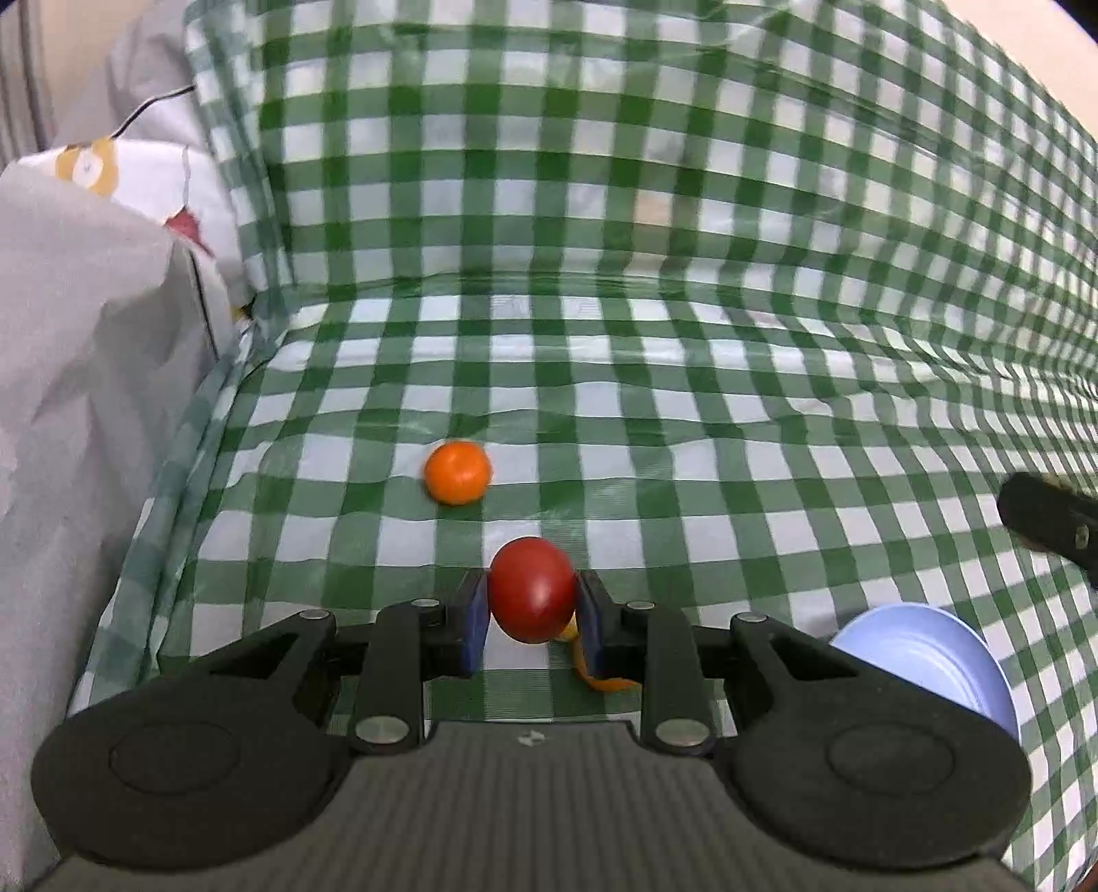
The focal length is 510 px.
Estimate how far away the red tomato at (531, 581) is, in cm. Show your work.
Actual span ≈ 3.2 cm
Edges: (531, 536), (531, 643)
Span in the image = 643 - 536 = 107 px
Distance = focal length · actual span / span in the image = 510 · 3.2 / 107 = 15.3 cm
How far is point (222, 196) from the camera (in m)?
0.313
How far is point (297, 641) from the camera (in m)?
0.080
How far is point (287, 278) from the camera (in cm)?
36.2
